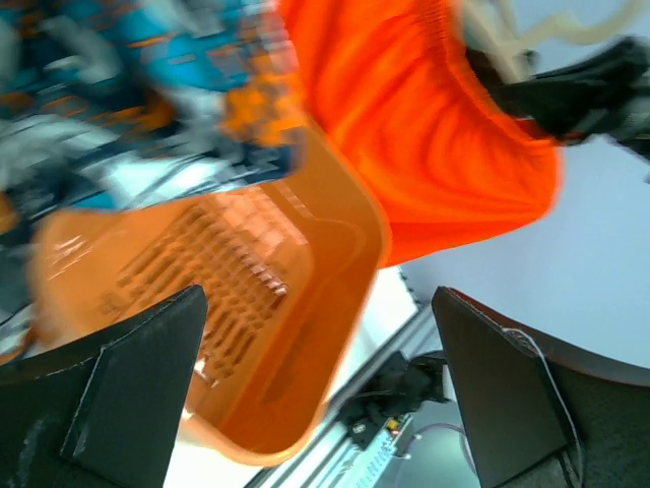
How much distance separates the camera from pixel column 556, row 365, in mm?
77 mm
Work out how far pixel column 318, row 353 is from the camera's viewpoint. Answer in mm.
426 mm
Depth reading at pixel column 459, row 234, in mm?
545 mm
